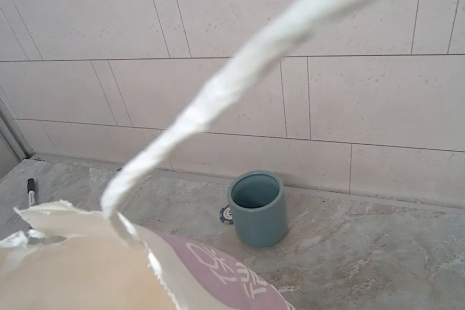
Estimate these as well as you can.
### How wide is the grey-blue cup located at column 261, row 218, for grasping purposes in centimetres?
7.0 cm

